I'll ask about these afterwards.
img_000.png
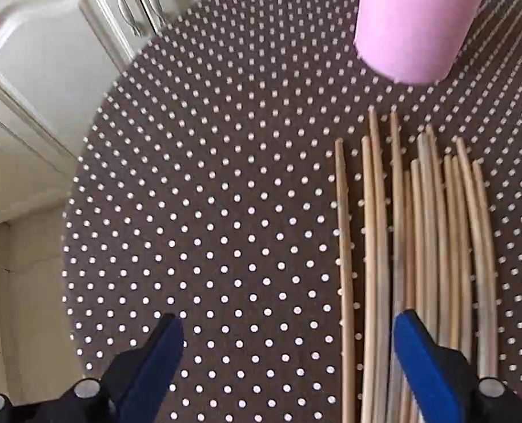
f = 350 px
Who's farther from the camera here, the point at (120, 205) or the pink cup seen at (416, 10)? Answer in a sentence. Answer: I think the point at (120, 205).
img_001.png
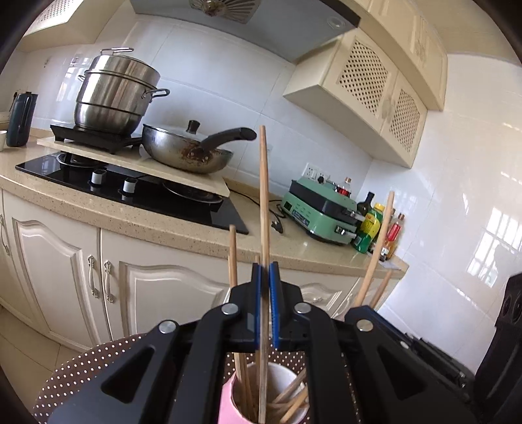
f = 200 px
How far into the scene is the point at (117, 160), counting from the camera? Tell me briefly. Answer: Looks like 386 millimetres.
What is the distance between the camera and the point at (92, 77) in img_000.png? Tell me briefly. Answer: 604 millimetres or so.
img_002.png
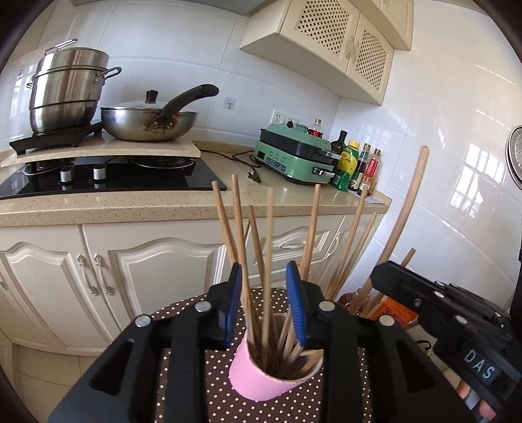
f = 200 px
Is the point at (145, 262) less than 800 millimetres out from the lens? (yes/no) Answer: Yes.
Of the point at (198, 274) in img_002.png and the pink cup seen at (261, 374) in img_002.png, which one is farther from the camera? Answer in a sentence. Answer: That would be the point at (198, 274) in img_002.png.
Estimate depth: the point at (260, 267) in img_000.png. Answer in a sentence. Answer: Its depth is about 209 millimetres.
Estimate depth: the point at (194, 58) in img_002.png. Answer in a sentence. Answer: The point at (194, 58) in img_002.png sits about 624 millimetres away.
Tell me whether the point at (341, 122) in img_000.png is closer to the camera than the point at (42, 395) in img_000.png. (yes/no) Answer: Yes.
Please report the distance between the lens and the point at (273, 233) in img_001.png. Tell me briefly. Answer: Somewhere near 597 millimetres.
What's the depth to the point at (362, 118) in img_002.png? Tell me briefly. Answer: Depth: 988 millimetres.
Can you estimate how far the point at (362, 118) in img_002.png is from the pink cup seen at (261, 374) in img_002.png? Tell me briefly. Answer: Straight line: 1275 millimetres.
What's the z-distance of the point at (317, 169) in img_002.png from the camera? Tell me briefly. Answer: Depth: 683 millimetres.
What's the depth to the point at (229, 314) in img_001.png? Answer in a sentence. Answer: That's 75 millimetres.
